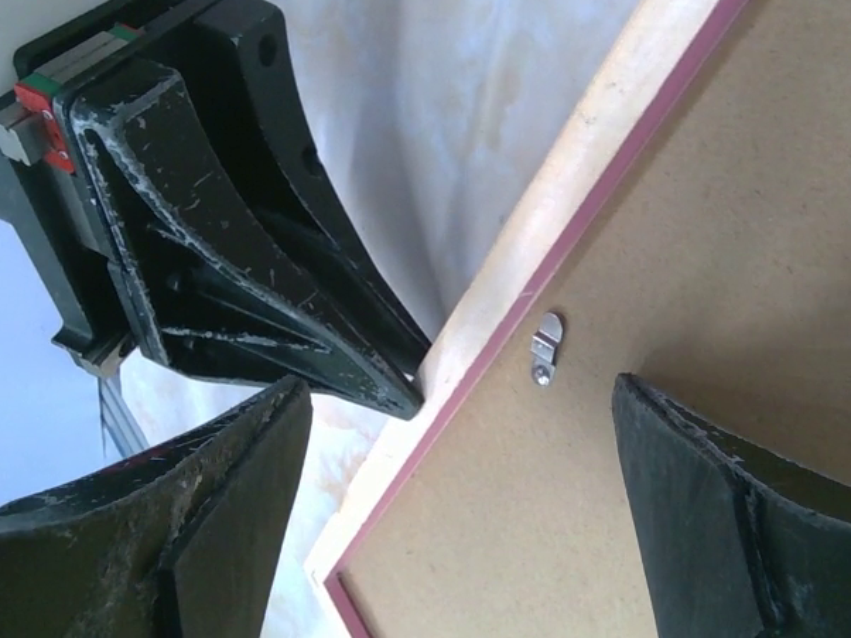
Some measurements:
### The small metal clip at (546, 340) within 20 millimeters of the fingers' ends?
No

